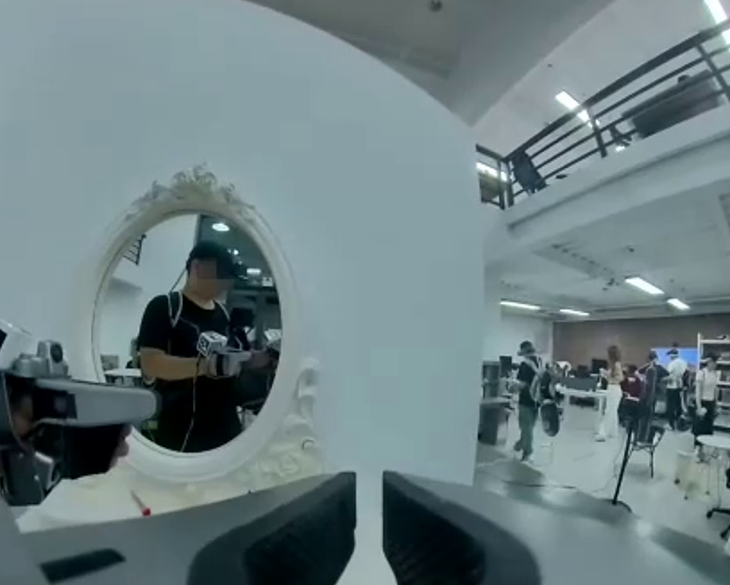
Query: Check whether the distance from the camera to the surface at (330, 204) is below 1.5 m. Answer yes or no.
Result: yes
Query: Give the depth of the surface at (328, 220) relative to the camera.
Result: 0.663 m
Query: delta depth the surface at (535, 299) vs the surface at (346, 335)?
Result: 3.557 m
